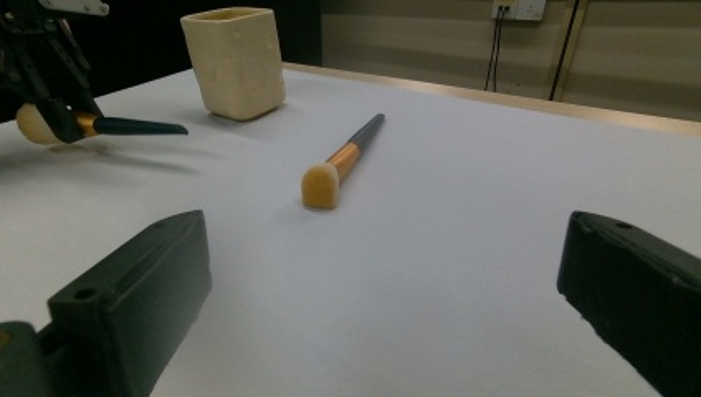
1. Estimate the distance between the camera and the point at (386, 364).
About 16.5 cm.
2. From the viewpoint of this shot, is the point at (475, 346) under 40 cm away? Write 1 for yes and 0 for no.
1
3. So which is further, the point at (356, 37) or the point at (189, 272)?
The point at (356, 37).
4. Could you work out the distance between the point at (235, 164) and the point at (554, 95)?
About 137.9 cm.
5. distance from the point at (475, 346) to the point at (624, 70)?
About 143.3 cm.
